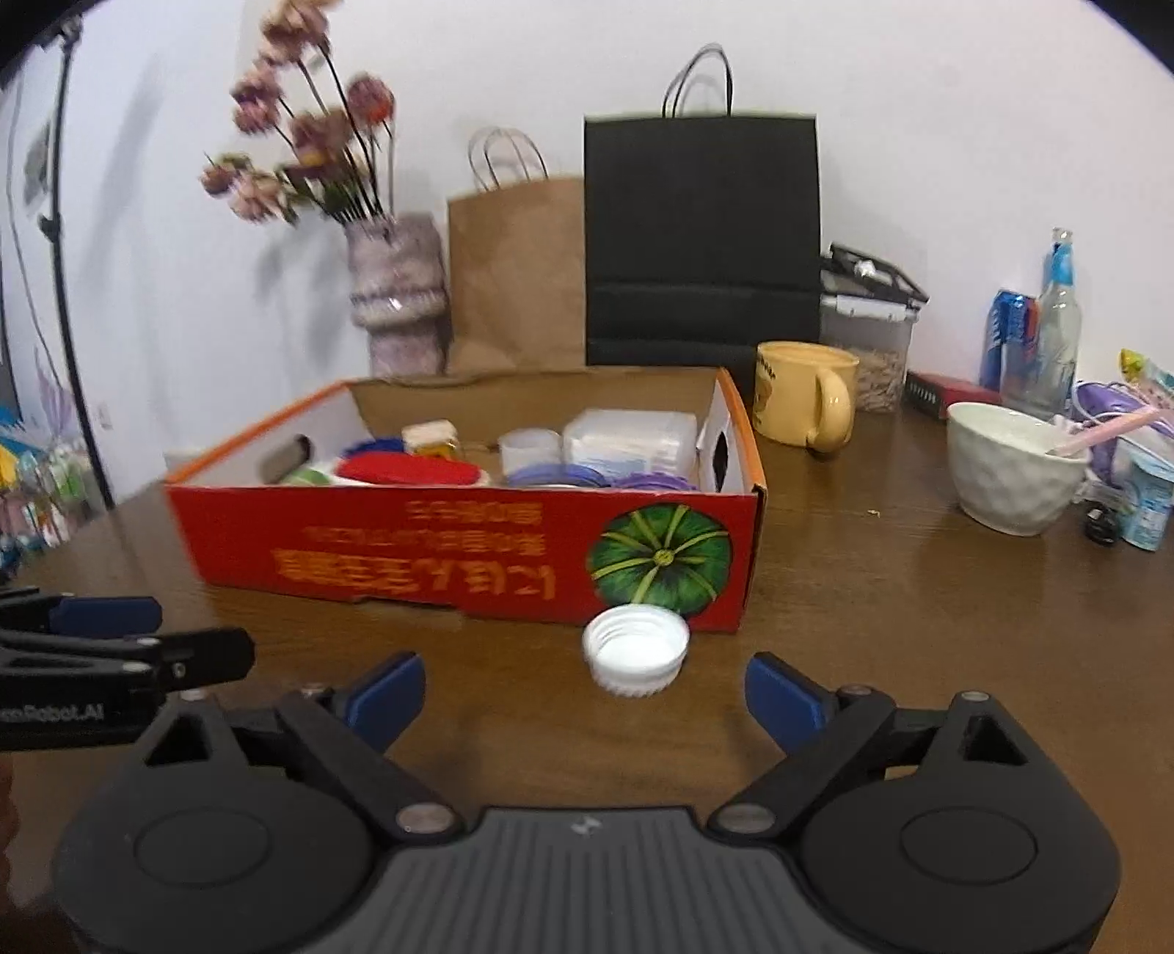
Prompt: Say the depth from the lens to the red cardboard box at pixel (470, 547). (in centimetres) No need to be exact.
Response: 23 cm

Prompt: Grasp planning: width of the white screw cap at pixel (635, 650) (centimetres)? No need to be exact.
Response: 4 cm

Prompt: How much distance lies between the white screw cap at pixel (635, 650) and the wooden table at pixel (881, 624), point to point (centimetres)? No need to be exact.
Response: 13 cm

